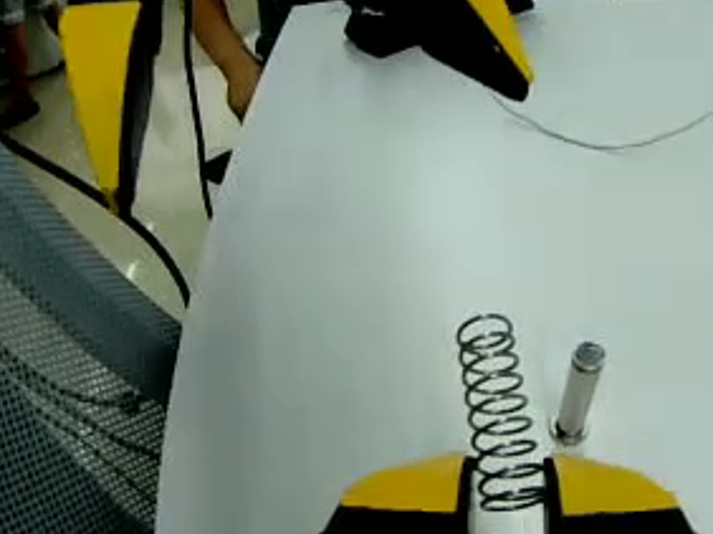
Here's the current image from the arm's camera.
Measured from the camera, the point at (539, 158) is 34.5 centimetres away.
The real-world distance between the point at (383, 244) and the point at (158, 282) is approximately 136.1 centimetres.
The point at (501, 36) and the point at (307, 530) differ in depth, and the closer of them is the point at (501, 36).
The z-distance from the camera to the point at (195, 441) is 23.6 centimetres.
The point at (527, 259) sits 28.1 centimetres from the camera.
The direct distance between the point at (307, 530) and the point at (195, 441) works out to 6.9 centimetres.
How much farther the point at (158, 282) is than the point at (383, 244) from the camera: 121.3 centimetres.
